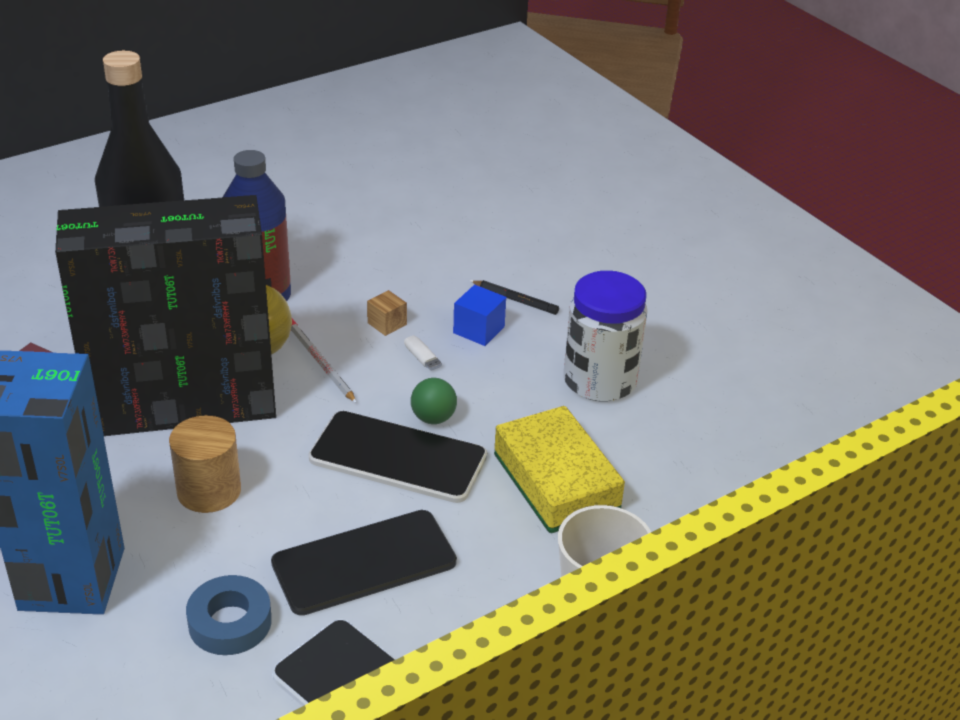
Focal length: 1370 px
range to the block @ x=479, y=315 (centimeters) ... 133.0
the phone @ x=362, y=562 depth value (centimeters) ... 111.2
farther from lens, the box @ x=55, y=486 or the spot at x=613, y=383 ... spot at x=613, y=383
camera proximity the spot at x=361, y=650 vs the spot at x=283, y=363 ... spot at x=361, y=650
